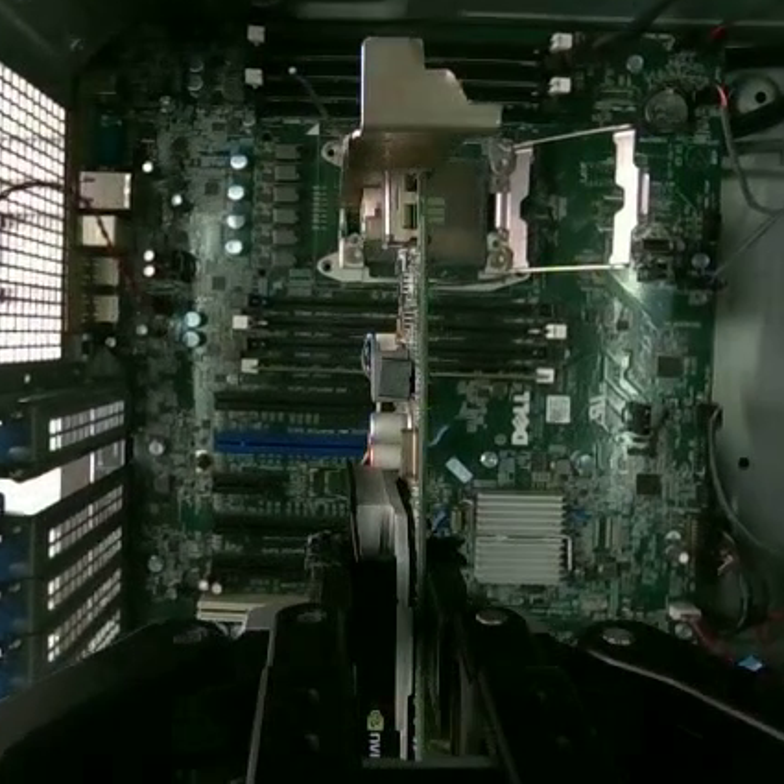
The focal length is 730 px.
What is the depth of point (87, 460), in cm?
30.6
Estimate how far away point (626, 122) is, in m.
0.35
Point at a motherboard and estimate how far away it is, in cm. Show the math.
Location: (552, 253)
Opposite edges: (92, 318), (711, 336)
Span in the image = sqrt((711 - 92)^2 + (336 - 318)^2) = 619 px
Real span: about 29.8 cm
Depth = focal length * real span / span in the image = 730 * 29.8 / 619 = 35.1 cm
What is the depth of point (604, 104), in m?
0.35
